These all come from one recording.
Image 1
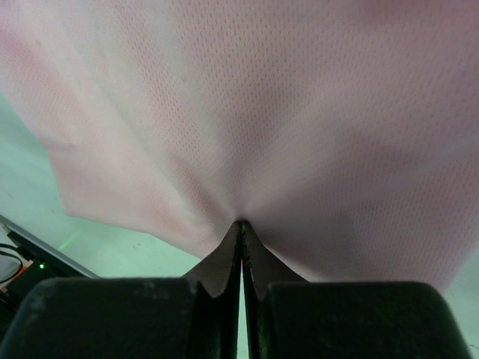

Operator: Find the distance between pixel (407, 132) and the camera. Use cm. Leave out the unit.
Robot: 7.9
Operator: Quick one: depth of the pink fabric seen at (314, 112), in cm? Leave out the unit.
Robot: 8.6
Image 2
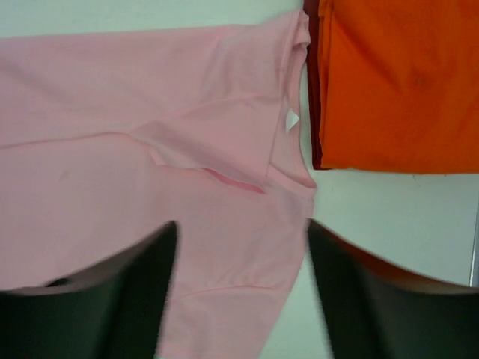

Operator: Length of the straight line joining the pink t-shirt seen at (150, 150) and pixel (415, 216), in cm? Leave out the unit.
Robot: 34.3
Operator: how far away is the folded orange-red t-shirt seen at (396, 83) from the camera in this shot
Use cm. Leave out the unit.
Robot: 30.4
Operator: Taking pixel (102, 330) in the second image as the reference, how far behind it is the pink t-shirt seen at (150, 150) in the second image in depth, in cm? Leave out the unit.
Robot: 27.8
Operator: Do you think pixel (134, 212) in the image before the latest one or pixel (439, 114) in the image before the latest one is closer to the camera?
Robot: pixel (439, 114) in the image before the latest one
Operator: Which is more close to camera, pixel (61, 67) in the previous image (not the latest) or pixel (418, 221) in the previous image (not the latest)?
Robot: pixel (418, 221) in the previous image (not the latest)
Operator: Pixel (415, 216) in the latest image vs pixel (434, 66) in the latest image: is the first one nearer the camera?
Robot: No
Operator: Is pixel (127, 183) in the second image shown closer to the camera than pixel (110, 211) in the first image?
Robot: No
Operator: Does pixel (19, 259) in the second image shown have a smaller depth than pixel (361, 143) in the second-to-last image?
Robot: No
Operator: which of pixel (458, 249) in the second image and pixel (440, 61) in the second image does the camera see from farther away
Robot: pixel (458, 249) in the second image
